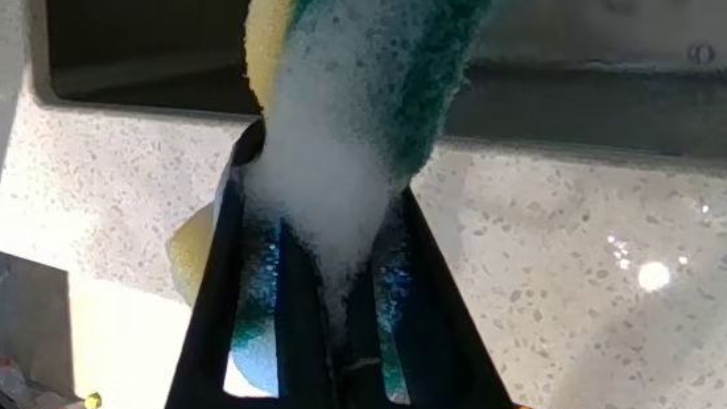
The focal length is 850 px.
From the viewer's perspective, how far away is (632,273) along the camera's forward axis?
322 mm

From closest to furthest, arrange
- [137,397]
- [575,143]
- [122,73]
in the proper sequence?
[575,143] < [122,73] < [137,397]

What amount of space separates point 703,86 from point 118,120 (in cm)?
30.4

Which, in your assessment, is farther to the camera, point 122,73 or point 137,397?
point 137,397

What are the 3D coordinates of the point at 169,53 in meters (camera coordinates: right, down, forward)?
(-0.133, -0.102, 0.559)

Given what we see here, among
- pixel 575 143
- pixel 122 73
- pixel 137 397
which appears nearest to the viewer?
pixel 575 143

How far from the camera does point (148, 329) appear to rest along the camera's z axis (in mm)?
1765

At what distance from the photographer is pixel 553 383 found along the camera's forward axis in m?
0.345

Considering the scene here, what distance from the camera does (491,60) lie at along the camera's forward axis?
1.765ft

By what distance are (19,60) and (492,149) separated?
1.010 ft

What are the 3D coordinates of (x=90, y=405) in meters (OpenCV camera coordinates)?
(-0.633, 0.465, 1.894)

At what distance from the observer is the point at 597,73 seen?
0.507 meters

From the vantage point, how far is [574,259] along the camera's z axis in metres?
0.332

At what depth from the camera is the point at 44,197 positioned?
19.73 inches

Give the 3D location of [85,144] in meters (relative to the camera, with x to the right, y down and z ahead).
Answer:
(-0.161, -0.034, 0.471)

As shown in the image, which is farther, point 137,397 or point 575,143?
point 137,397

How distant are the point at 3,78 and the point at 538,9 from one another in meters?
0.329

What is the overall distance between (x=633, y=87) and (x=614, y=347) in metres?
0.184

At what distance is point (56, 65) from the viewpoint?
496 mm

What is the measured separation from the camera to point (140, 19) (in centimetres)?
53.7

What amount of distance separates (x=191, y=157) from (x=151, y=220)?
0.050 metres

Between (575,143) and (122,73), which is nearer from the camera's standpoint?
(575,143)

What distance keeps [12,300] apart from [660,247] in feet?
6.364
